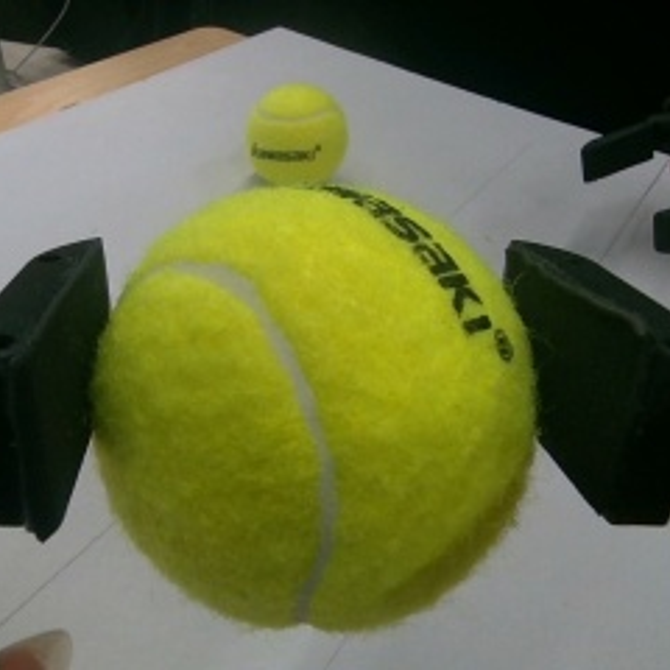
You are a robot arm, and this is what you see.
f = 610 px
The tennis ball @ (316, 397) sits 0.079 m from the camera.
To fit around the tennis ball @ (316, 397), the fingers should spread 0.067 m.
